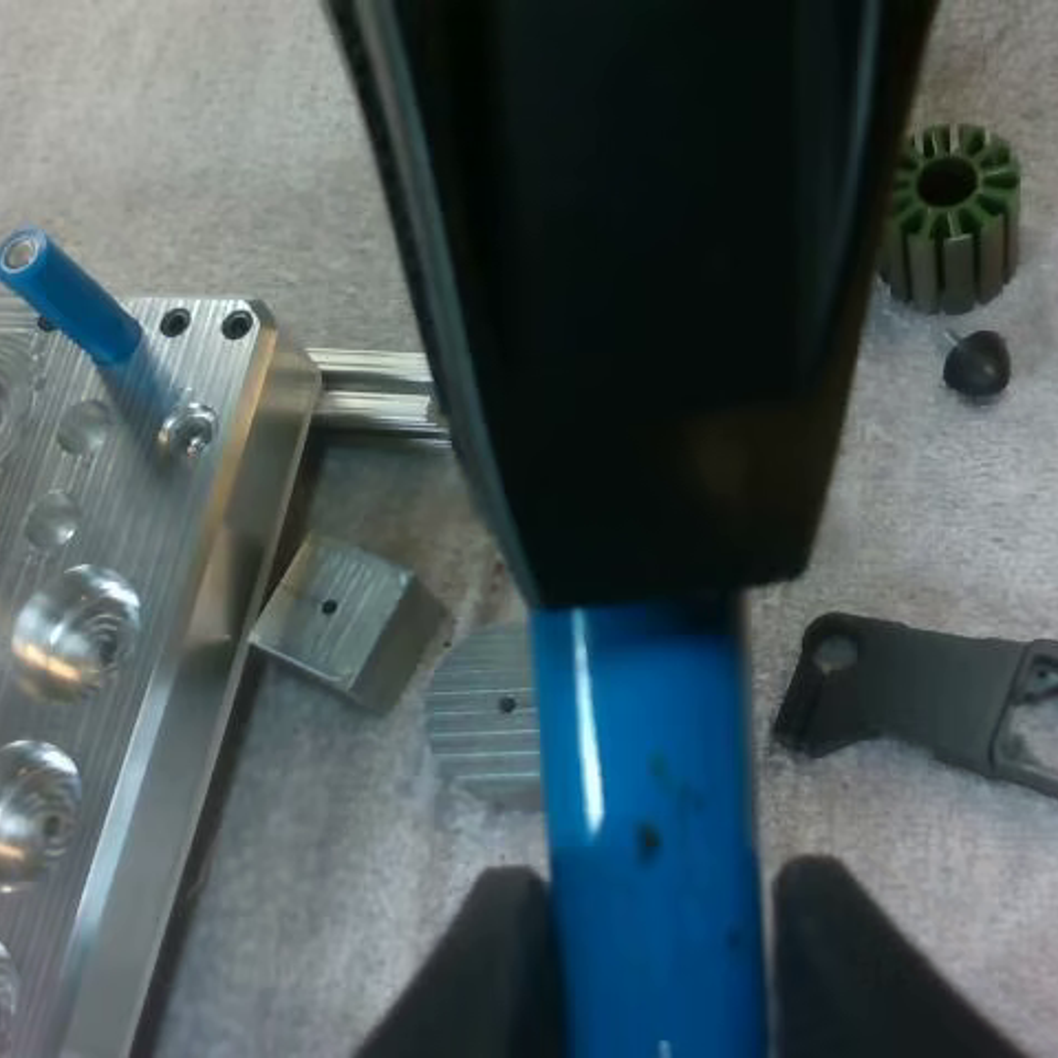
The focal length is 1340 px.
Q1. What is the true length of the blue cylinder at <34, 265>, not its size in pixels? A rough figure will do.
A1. 0.05 m

